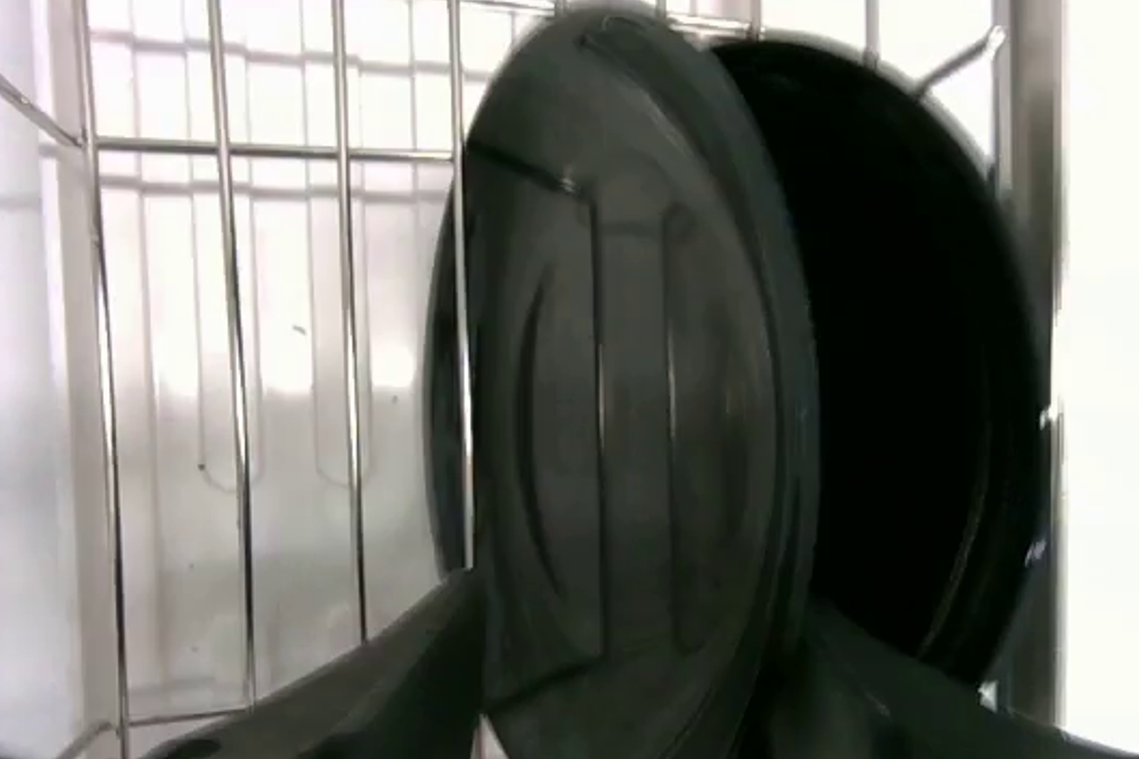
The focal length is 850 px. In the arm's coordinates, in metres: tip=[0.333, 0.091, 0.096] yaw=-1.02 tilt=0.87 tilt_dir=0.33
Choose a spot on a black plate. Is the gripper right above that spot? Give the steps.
Black plate: pixel (645, 385)
Going straight down, the gripper lands at: (623, 589)
Error right in the picture ≈ 0.002 m
Error up in the picture ≈ 0.035 m
Picture right, in the arm's axes = (cos(yaw), sin(yaw)) = (cos(-1.02), sin(-1.02)) = (0.523, -0.852)
Picture up, in the arm's axes = (-sin(yaw), cos(yaw)) = (0.852, 0.523)
Move = error right × picture right + error up × picture up = 0.002 × (0.523, -0.852) + 0.035 × (0.852, 0.523) = (0.031, 0.017) m
New position = tip + move = (0.333, 0.091) + (0.031, 0.017) = (0.364, 0.108) m
Length of the move = √(0.031² + 0.017²) = 0.035 m
Lined up (within 0.02 m)? 0.035 ≥ 0.02, so no
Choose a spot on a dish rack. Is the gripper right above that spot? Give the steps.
Dish rack: pixel (196, 385)
Going straight down, the gripper lands at: (623, 589)
Error right in the picture ≈ -0.089 m
Error up in the picture ≈ 0.042 m
Picture right, in the arm's axes = (cos(yaw), sin(yaw)) = (cos(-1.02), sin(-1.02)) = (0.523, -0.852)
Picture up, in the arm's axes = (-sin(yaw), cos(yaw)) = (0.852, 0.523)
Move = error right × picture right + error up × picture up = -0.089 × (0.523, -0.852) + 0.042 × (0.852, 0.523) = (-0.011, 0.098) m
New position = tip + move = (0.333, 0.091) + (-0.011, 0.098) = (0.322, 0.189) m
Length of the move = √((-0.011)² + 0.098²) = 0.099 m
Lined up (within 0.02 m)? 0.099 ≥ 0.02, so no
